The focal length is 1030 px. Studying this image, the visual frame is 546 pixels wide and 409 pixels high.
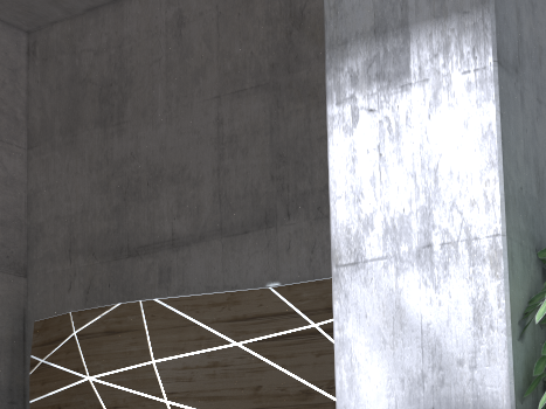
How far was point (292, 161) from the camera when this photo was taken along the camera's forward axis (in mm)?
6674

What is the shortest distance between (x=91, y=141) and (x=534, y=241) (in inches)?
234

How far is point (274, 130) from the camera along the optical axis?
6816mm

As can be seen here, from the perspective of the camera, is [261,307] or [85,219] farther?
[85,219]

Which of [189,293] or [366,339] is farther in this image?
[189,293]

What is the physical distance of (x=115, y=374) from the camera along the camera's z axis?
672 centimetres

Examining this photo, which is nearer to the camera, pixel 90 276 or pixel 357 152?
pixel 357 152

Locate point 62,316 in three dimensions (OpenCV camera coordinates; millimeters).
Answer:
(-1436, 773, 7201)

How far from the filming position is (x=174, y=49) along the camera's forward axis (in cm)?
748

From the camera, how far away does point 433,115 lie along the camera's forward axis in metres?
2.16

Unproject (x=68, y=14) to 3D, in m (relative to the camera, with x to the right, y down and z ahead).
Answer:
(-1.48, -1.35, 8.12)

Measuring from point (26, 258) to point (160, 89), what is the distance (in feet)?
5.41

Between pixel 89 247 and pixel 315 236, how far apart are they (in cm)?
192

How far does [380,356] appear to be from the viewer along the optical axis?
6.89ft

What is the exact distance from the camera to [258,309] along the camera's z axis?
6467 mm

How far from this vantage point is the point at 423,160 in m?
2.15

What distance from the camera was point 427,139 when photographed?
7.08ft

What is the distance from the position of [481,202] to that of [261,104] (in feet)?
16.2

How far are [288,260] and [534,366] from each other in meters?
4.60

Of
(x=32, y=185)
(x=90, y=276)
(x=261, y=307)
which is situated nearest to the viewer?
(x=261, y=307)

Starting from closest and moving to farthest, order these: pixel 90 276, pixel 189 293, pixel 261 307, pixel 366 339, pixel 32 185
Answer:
pixel 366 339 < pixel 261 307 < pixel 189 293 < pixel 90 276 < pixel 32 185

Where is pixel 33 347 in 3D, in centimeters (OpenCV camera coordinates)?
(-168, 101, 736)

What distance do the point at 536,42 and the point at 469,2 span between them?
247 mm
